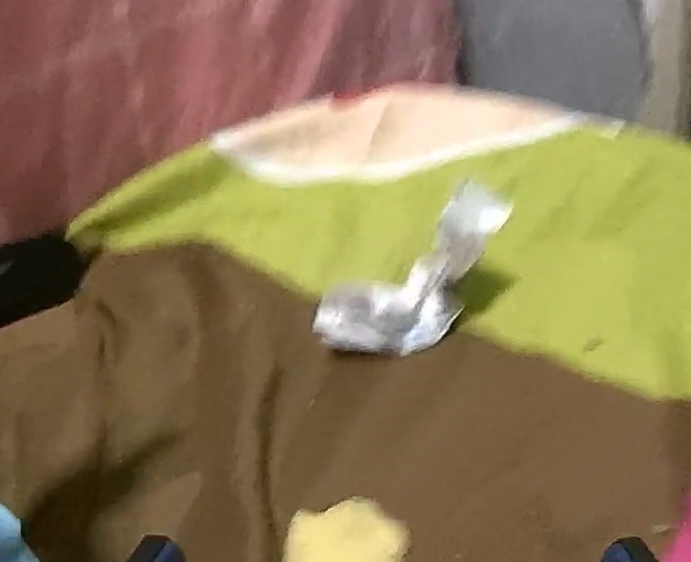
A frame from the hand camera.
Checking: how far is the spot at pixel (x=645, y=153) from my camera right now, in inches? Depth: 11.4 inches.
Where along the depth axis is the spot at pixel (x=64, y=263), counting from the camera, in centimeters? Depth: 13.9 centimeters.
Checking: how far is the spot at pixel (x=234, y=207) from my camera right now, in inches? I'd say 11.2 inches.
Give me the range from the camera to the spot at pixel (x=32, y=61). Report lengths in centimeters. I'd estimate 27.0 centimeters.
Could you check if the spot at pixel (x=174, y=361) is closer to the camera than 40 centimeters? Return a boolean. true
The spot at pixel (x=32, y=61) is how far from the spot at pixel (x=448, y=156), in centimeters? Best guess: 21.8 centimeters.
